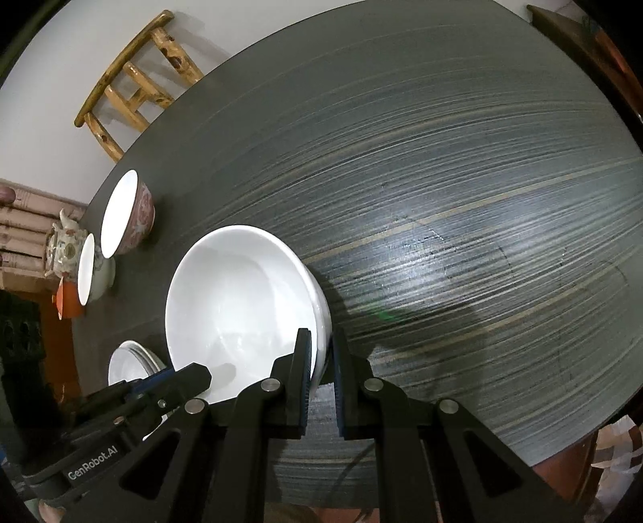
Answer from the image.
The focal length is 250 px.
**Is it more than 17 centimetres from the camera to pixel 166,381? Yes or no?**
no

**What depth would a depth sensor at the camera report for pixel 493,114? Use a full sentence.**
From the viewpoint of this photo, pixel 493,114 is 13.0 centimetres away.

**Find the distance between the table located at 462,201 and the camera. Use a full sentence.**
Measured from the camera, the table located at 462,201 is 13.6 centimetres away.

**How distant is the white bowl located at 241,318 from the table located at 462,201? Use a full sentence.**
Going straight from the table located at 462,201 to the white bowl located at 241,318 covers 15.7 centimetres.

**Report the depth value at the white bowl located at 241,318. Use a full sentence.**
From the lens, the white bowl located at 241,318 is about 14.5 centimetres away.

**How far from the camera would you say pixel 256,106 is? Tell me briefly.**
In camera coordinates, pixel 256,106 has a depth of 21.7 centimetres.

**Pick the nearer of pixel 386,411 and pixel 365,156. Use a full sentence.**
For pixel 386,411 versus pixel 365,156, closer to the camera is pixel 386,411.

